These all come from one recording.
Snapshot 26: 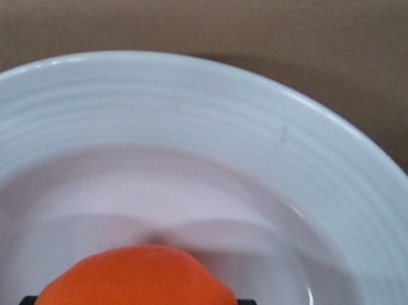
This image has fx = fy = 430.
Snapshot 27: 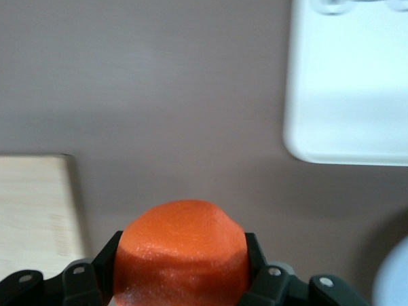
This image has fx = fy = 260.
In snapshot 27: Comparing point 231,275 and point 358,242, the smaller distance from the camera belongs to point 231,275.
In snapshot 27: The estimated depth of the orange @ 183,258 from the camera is 12.0 cm.
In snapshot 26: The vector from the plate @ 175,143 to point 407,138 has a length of 7.9 cm.
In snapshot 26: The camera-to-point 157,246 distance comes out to 14.3 cm.
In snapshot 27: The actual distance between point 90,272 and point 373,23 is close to 32.4 cm.
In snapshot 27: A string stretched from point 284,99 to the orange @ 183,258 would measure 23.1 cm.
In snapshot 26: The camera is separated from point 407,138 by 15.1 cm.
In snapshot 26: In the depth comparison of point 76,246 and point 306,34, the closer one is point 306,34.
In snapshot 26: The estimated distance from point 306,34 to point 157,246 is 8.4 cm.
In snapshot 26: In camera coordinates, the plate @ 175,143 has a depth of 13.6 cm.
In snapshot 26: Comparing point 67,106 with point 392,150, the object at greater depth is point 392,150.
